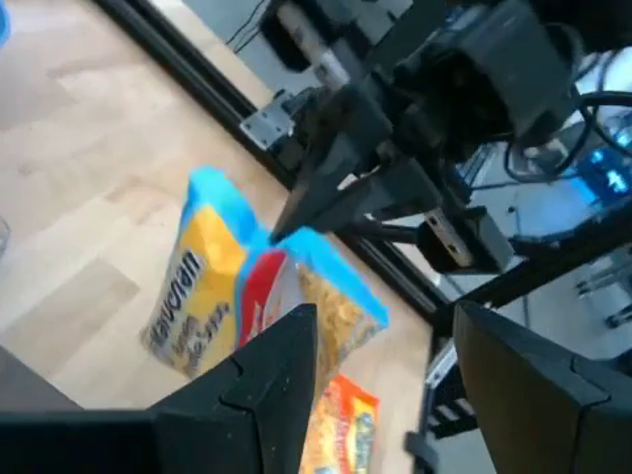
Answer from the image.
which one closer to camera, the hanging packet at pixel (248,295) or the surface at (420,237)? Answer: hanging packet at pixel (248,295)
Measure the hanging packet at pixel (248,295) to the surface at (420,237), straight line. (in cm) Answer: 12.1
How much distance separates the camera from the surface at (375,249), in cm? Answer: 67.9
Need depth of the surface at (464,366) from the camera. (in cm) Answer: 9.6
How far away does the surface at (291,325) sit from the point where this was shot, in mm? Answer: 90
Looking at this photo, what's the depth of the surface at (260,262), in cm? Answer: 19.1
